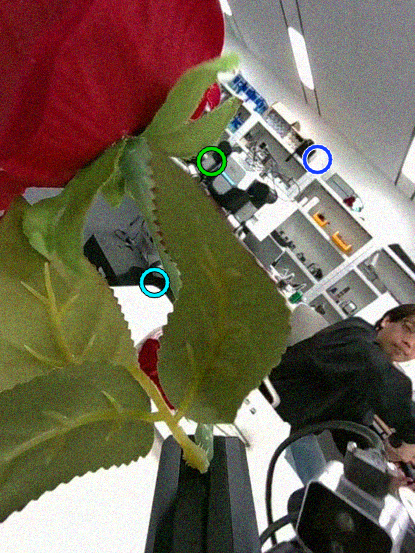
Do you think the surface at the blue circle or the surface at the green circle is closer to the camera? the surface at the green circle
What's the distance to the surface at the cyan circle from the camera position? ~251 centimeters
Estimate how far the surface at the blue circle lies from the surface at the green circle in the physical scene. ~396 centimeters
